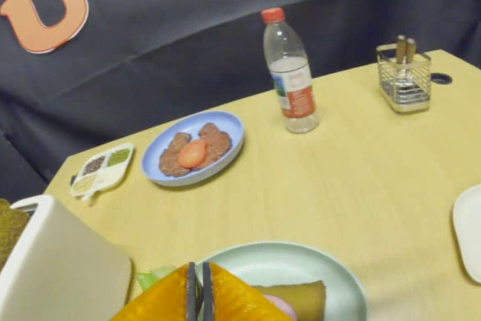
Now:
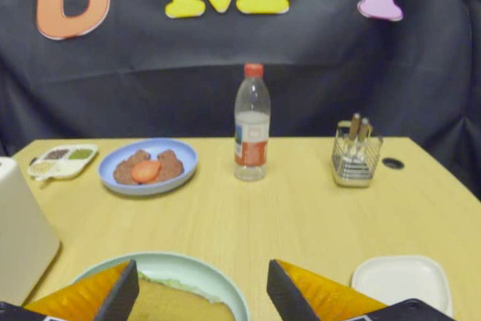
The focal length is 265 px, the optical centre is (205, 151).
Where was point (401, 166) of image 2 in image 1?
[448, 80]
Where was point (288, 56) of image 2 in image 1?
out of view
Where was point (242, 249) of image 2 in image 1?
[326, 211]
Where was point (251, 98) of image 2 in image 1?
[281, 44]
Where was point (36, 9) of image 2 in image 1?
[13, 31]
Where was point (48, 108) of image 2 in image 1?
[69, 122]
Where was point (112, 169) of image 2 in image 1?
[156, 162]
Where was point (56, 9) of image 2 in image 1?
[33, 23]
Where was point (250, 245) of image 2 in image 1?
[333, 203]
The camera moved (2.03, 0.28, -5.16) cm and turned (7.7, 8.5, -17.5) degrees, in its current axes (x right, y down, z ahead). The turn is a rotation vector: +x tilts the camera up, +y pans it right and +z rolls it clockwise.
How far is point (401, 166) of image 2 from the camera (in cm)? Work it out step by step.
In image 1: (448, 80)
Lens distortion: too large to triangulate
Estimated depth ≈ 47.4 cm
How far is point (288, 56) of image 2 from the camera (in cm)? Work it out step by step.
In image 1: out of view, so can't triangulate
Estimated depth ≈ 70.4 cm
